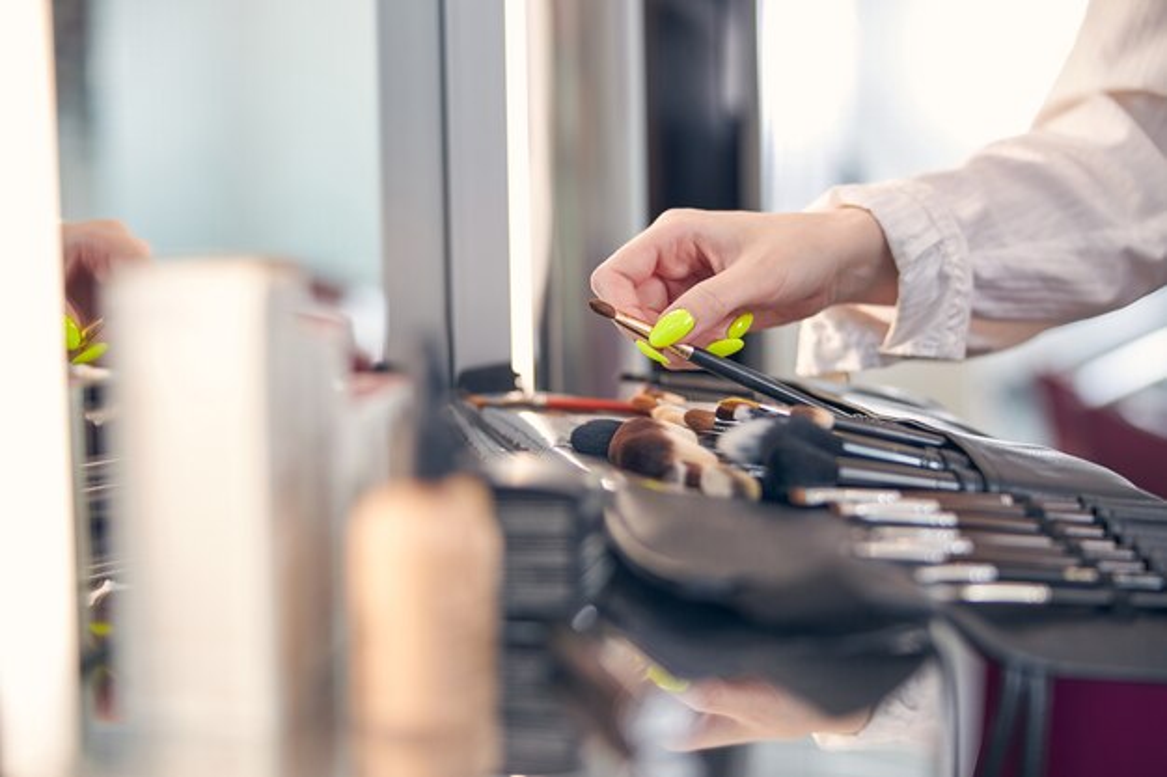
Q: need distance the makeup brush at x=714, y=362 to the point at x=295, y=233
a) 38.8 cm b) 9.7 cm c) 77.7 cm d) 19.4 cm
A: d
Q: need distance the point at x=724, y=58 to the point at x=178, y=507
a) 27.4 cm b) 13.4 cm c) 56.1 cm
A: c
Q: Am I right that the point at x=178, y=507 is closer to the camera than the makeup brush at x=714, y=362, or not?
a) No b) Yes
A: b
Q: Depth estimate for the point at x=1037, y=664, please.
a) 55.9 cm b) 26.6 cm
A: a
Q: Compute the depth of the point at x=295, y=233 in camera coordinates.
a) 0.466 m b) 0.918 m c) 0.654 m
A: c
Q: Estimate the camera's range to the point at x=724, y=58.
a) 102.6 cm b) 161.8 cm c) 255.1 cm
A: a
